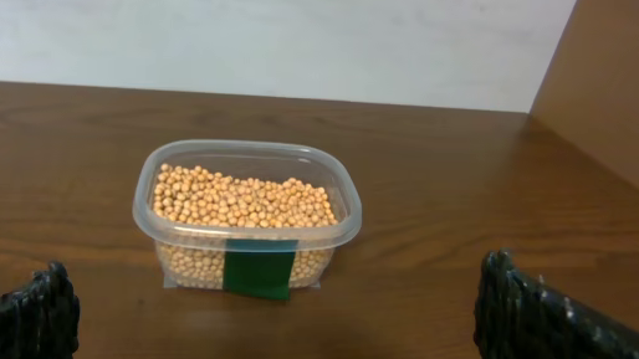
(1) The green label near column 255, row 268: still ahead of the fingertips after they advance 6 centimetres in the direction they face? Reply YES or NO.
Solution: YES
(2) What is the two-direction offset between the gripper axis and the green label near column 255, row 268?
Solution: The gripper should go 0.9 centimetres left and 11.0 centimetres down.
